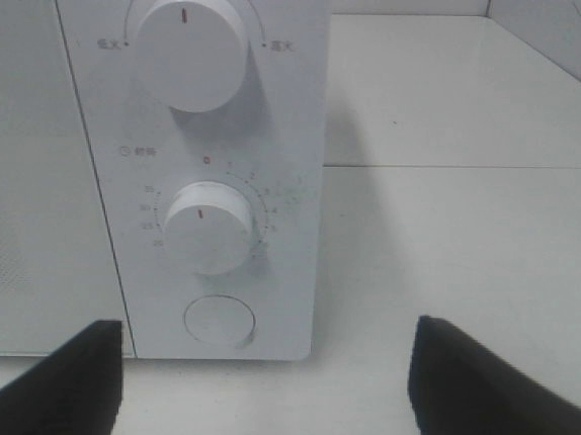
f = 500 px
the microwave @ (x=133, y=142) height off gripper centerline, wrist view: 3 cm up
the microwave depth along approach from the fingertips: 10 cm
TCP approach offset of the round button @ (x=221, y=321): 12 cm
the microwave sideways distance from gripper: 5 cm to the left
